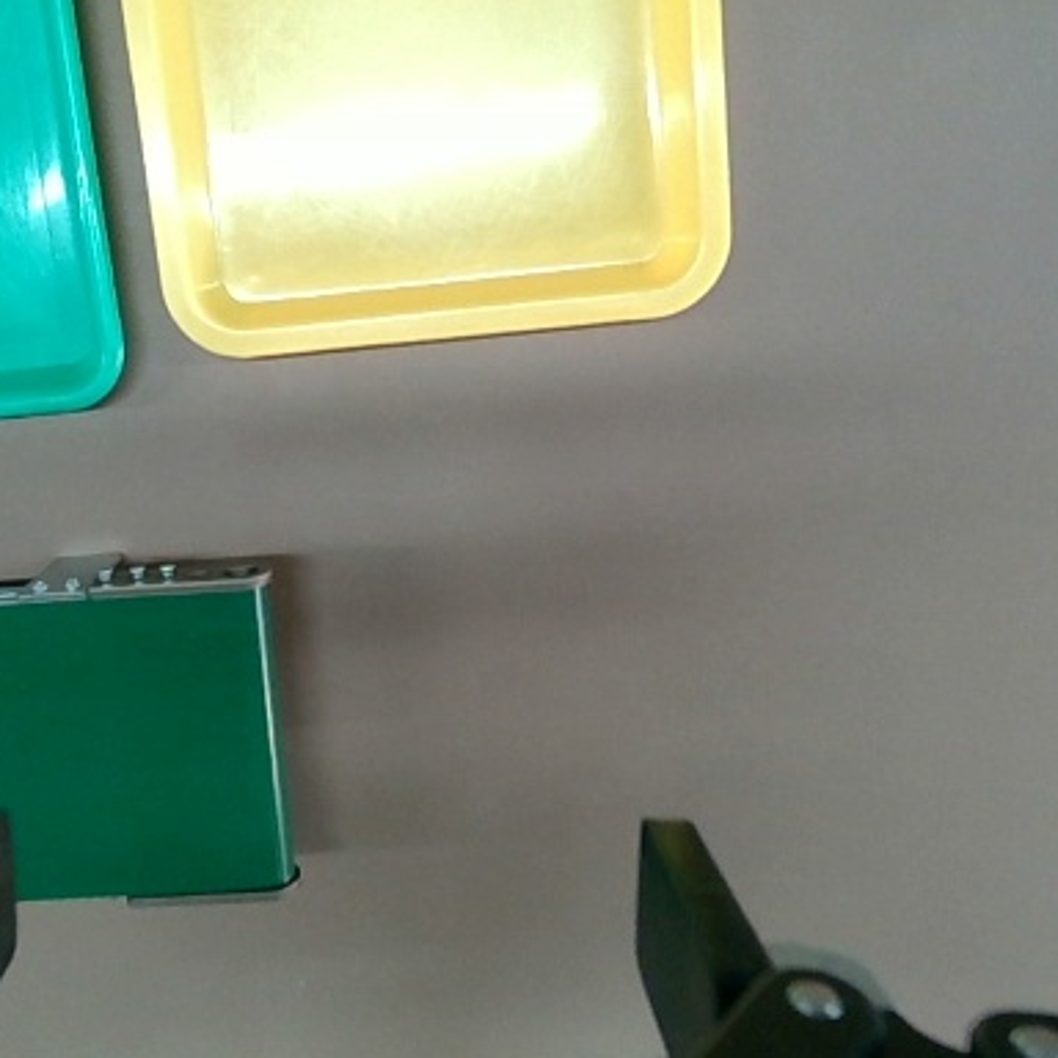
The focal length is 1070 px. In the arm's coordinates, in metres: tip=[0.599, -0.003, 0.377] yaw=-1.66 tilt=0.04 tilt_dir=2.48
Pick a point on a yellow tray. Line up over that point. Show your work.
Yellow tray: pixel (420, 12)
Where the gripper would land: (395, 460)
Error right in the image ≈ 0.014 m
Error up in the image ≈ 0.214 m
Image right, in the arm's axes = (cos(yaw), sin(yaw)) = (cos(-1.66), sin(-1.66)) = (-0.089, -0.996)
Image up, in the arm's axes = (-sin(yaw), cos(yaw)) = (0.996, -0.089)
Move = error right · image right + error up · image up = 0.014 · (-0.089, -0.996) + 0.214 · (0.996, -0.089) = (0.212, -0.033) m
Target = tip + move = (0.599, -0.003) + (0.212, -0.033) = (0.811, -0.036) m
Distance to move = √(0.212² + (-0.033)²) = 0.215 m
Lined up before the move (within 0.02 m)? 0.215 ≥ 0.02, so no
